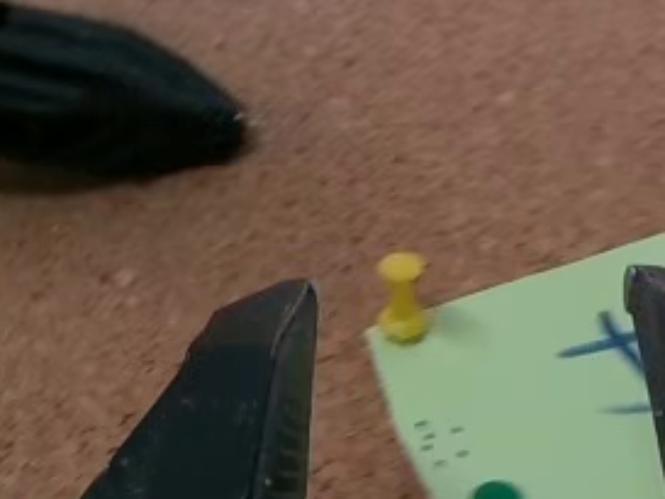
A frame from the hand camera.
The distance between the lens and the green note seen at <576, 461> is 13.3cm.
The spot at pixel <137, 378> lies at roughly 16.3cm from the camera.
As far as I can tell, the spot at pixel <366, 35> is 22.6cm from the camera.
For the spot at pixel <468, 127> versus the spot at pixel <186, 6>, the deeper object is the spot at pixel <186, 6>.
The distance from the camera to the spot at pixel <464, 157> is 18.6cm.
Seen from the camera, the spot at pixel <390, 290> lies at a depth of 15.1cm.
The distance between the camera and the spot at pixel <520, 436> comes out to 13.8cm.
